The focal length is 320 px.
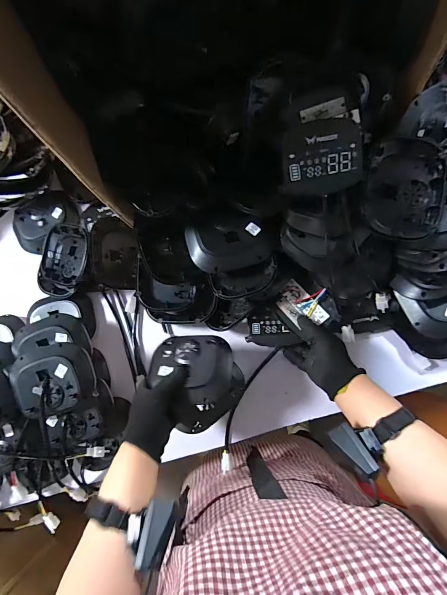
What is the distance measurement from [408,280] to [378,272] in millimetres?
51

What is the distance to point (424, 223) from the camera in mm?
479

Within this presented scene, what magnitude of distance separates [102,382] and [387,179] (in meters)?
0.558

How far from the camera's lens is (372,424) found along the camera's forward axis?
1.319 feet

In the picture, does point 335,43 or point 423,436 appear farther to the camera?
point 335,43

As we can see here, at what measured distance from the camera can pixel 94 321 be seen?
2.039ft

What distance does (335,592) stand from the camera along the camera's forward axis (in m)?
0.207

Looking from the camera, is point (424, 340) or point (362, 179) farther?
point (424, 340)

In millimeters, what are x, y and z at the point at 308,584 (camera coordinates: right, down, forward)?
(61, 206, 213)

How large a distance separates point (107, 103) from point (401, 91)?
38.6cm

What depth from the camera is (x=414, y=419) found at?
39.3 centimetres

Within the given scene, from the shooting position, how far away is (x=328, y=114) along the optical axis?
1.519 ft

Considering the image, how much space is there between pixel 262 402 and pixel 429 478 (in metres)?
0.294

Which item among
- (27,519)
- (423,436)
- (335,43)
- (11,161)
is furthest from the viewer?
(27,519)

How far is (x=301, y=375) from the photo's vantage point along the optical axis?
23.39 inches

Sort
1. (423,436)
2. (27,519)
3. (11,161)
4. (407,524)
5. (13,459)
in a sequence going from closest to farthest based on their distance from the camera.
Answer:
(407,524) < (423,436) < (13,459) < (11,161) < (27,519)

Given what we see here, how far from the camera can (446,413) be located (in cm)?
75.1

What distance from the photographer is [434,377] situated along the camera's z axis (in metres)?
0.564

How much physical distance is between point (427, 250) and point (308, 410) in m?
0.321

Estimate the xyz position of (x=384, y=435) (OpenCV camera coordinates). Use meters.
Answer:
(0.197, 0.172, 0.389)

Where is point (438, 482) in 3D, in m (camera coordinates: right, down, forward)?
(0.228, 0.198, 0.334)

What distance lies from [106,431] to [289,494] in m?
0.331
